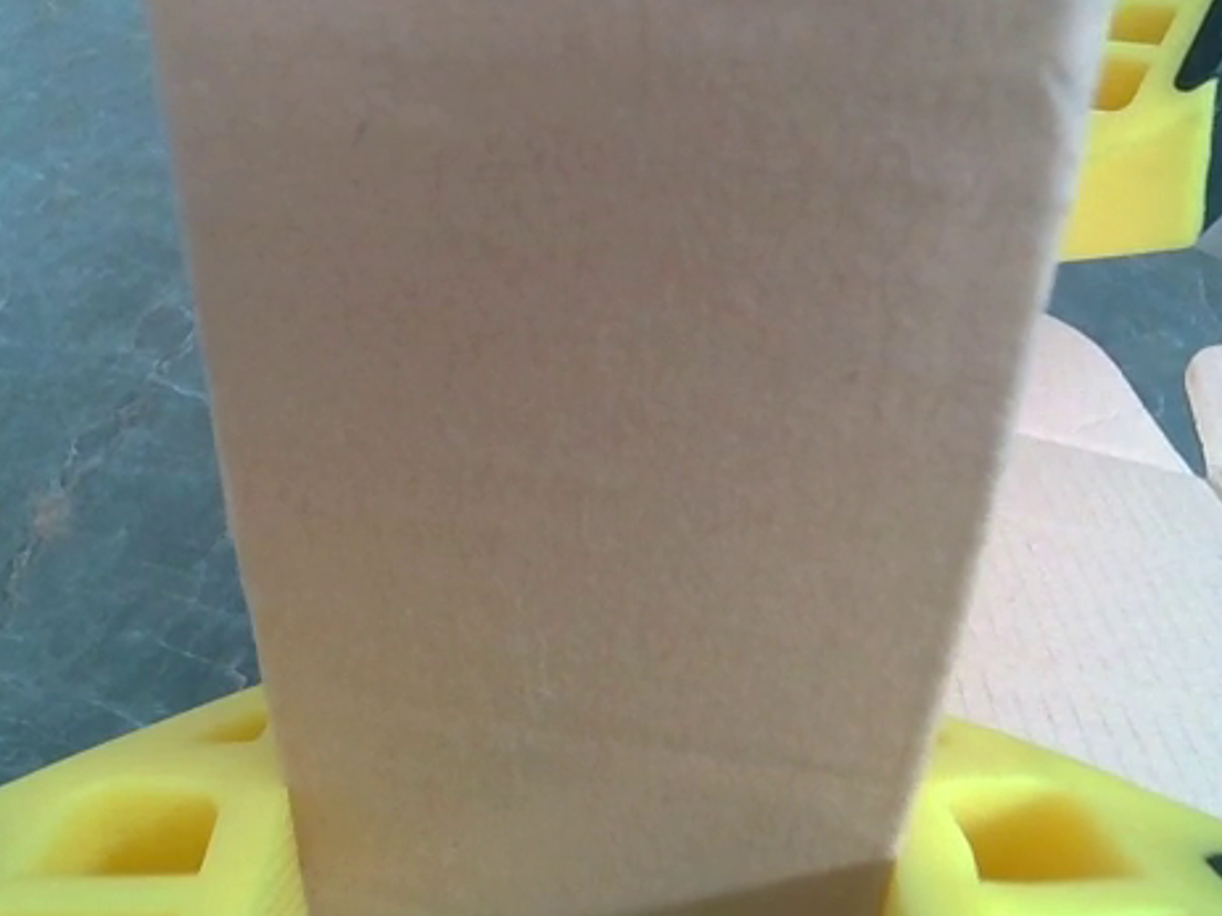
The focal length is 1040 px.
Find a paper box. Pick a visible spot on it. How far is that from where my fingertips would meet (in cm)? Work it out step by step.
Where the fingertips would meet: at (573, 735), depth ≈ 9.4 cm
Paper box: at (629, 125), depth ≈ 4.6 cm
Forward = object depth - fingertip depth = 4.6 - 9.4 = -4.8 cm
Right of the fingertips ≈ 0.2 cm
Down from the fingertips ≈ -4.5 cm
Total distance = √(forward² + right² + down²) = √((-4.8)² + 0.2² + (-4.5)²) = 6.6 cm
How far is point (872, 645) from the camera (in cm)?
5.5
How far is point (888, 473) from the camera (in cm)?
5.1
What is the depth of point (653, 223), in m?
0.048
